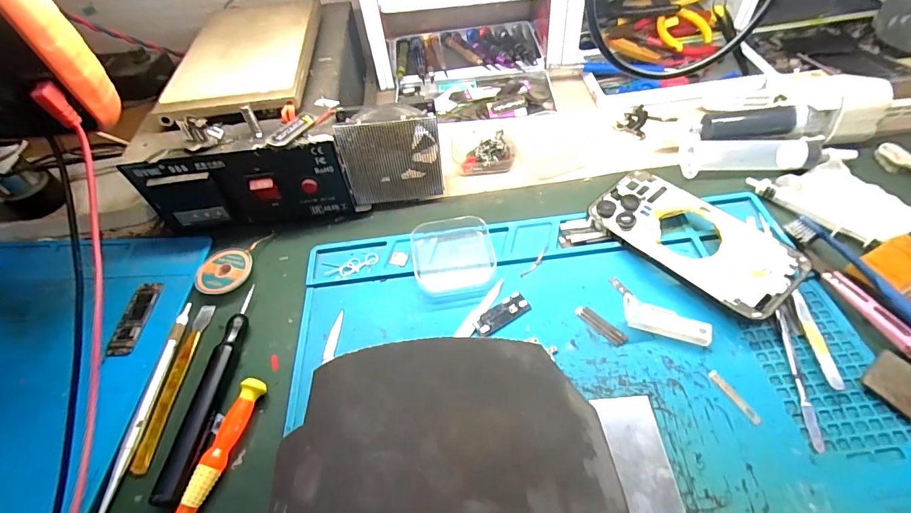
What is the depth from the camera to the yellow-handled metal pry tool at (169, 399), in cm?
29.9
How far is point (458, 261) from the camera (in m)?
0.33
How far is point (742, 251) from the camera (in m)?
0.32
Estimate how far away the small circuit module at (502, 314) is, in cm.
31.0
